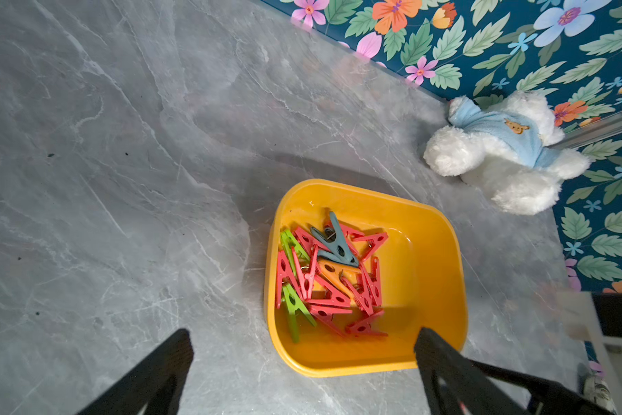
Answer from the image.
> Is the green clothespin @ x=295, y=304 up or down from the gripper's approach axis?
down
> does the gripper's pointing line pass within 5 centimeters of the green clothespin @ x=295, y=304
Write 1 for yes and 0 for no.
0
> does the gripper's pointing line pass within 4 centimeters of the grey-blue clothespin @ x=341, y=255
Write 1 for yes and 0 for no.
0
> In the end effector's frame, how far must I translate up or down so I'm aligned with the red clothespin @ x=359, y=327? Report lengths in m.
down: 0.159
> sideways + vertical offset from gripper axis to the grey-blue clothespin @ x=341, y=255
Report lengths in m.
right: 0.038; down: 0.084
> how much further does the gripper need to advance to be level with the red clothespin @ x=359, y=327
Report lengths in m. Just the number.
0.127
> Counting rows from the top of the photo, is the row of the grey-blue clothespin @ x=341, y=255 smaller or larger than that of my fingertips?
smaller
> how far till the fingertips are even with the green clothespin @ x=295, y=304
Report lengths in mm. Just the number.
114
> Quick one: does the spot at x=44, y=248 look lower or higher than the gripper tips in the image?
higher
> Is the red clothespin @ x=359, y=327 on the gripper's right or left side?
right
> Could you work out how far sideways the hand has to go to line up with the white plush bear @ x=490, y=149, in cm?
right: 30.4
